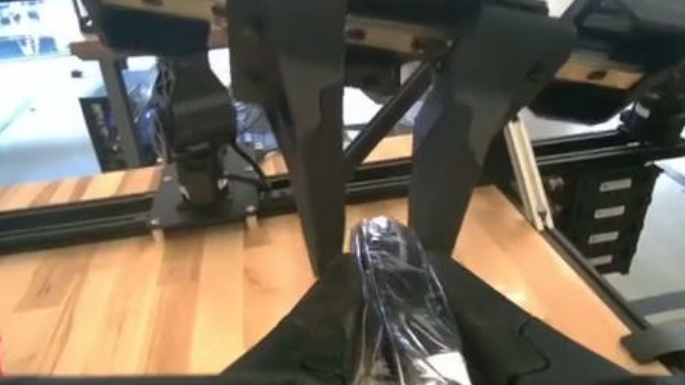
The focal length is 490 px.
distance camera to the spot at pixel (28, 302) = 48.8 cm
distance from camera to the spot at pixel (124, 122) = 177.3 cm
the spot at pixel (567, 95) observed depth = 17.9 cm
extra camera distance the spot at pixel (189, 85) compared to the spot at pixel (480, 315) = 44.4 cm
the spot at pixel (571, 190) distance to camera = 63.6 cm
distance camera to the spot at pixel (538, 183) = 55.0 cm
the spot at pixel (538, 183) → the spot at pixel (189, 85) length = 39.5 cm
distance the spot at pixel (480, 315) to the spot at pixel (28, 302) = 53.7 cm
